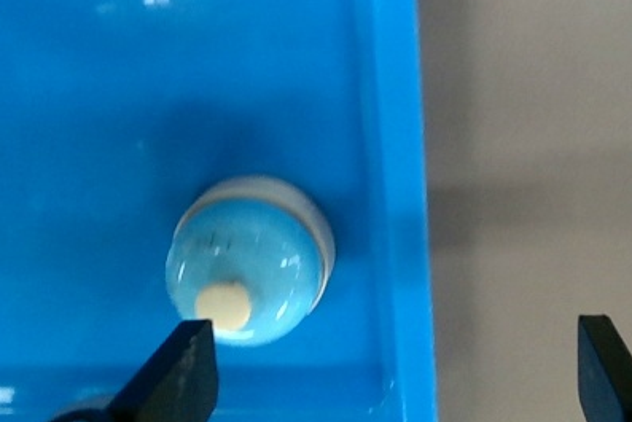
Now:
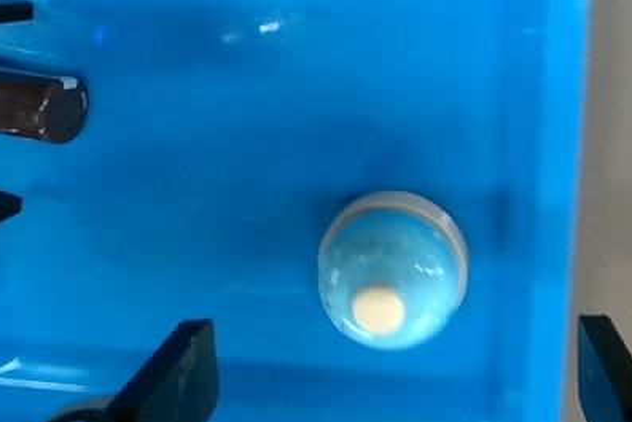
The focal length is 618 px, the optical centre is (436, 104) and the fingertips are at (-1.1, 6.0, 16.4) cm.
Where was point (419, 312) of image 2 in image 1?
[276, 305]
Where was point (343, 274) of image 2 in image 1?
[187, 272]
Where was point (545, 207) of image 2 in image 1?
[391, 183]
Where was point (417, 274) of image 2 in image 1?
[267, 266]
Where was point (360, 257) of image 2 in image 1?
[205, 252]
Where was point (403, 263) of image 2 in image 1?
[250, 256]
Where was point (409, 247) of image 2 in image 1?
[257, 238]
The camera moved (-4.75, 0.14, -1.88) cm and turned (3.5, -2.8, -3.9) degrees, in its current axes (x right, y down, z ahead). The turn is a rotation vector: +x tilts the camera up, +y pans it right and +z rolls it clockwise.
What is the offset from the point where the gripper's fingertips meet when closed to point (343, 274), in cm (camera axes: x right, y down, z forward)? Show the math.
In image 1: (187, 272)
Lens distortion: small
Without the rotation = (187, 272) rotated by (-3.5, 2.8, 3.9) degrees = (205, 293)
Disparity in x = 205 - 343 = -138 px
Pixels from centre = 205 - 436 = -231 px
Depth = (focal length * move right - pixels from centre * move ahead) / disparity = (618 * (-4.75) - (-231) * (-1.88)) / (-138) = (-2935.5 - 434.28) / (-138) = -3369.78 / (-138) = 24.4 cm
Right of the camera = (x - centre x) * depth / focal length = (343 - 436) * 24.4 / 618 = -3.7 cm
Down from the camera = (y - centre y) * depth / focal length = (274 - 104) * 24.4 / 618 = 6.7 cm
From the fingertips = (right, down, depth) - fingertips = (-3.7, 6.7, 24.4) - (-1.1, 6.0, 16.4) = (-2.6, 0.7, 8.0) cm
Between the fingers? no
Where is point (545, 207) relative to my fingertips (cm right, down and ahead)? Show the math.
In image 1: (391, 183)
Lens distortion: small
Without the rotation = (391, 183) rotated by (-3.5, 2.8, 3.9) degrees = (414, 219)
Disparity in x = 414 - 545 = -131 px
Pixels from centre = 414 - 436 = -22 px
Depth = (focal length * move right - pixels from centre * move ahead) / disparity = (618 * (-4.75) - (-22) * (-1.88)) / (-131) = (-2935.5 - 41.36) / (-131) = -2976.86 / (-131) = 22.7 cm
Right of the camera = (x - centre x) * depth / focal length = (545 - 436) * 22.7 / 618 = 4.0 cm
Down from the camera = (y - centre y) * depth / focal length = (207 - 104) * 22.7 / 618 = 3.8 cm
From the fingertips = (right, down, depth) - fingertips = (4.0, 3.8, 22.7) - (-1.1, 6.0, 16.4) = (5.1, -2.2, 6.3) cm
Between the fingers? no
